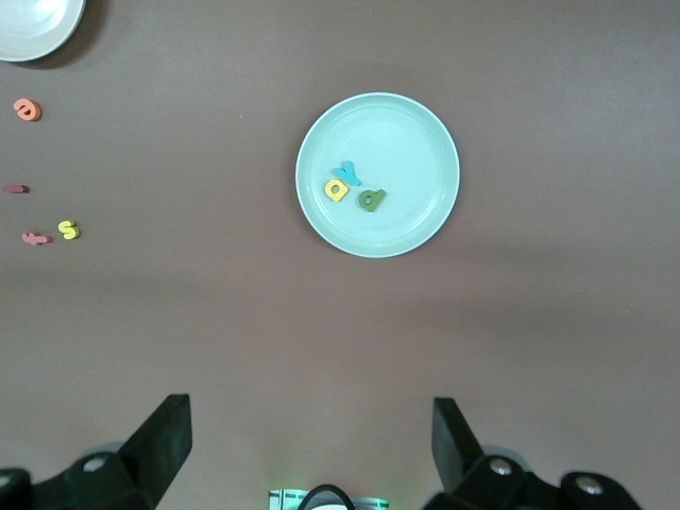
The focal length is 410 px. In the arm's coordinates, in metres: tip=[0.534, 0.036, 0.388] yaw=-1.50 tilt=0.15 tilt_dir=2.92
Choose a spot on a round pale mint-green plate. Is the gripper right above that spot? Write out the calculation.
Round pale mint-green plate: pixel (400, 148)
Spot straight below the gripper: (343, 228)
Gap right in the picture ≈ 0.071 m
Gap up in the picture ≈ 0.099 m
Picture right, in the arm's axes = (cos(yaw), sin(yaw)) = (cos(-1.50), sin(-1.50)) = (0.071, -0.997)
Picture up, in the arm's axes = (-sin(yaw), cos(yaw)) = (0.997, 0.071)
Move = gap right * picture right + gap up * picture up = 0.071 * (0.071, -0.997) + 0.099 * (0.997, 0.071) = (0.104, -0.064) m
New position = tip + move = (0.534, 0.036) + (0.104, -0.064) = (0.638, -0.028) m
Distance to move = sqrt(0.104^2 + (-0.064)^2) = 0.122 m
Lined up (within 0.02 m)? 0.122 >= 0.02, so no
